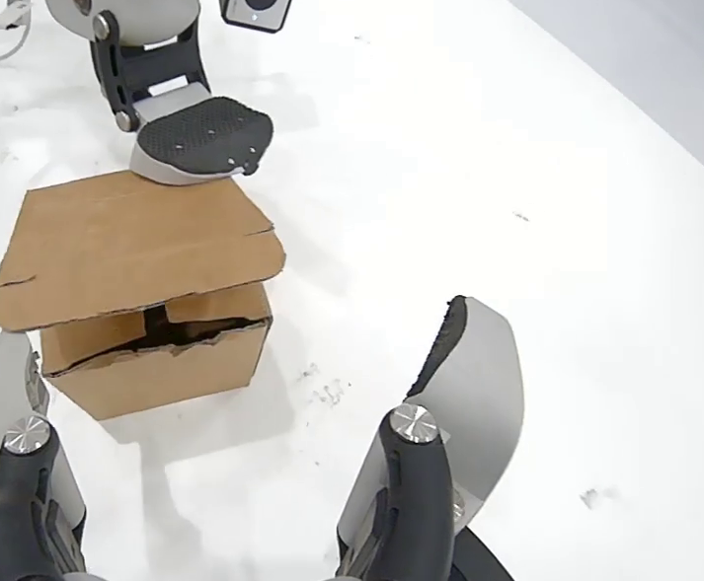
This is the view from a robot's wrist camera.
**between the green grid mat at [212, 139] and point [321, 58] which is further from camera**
I don't see a green grid mat.

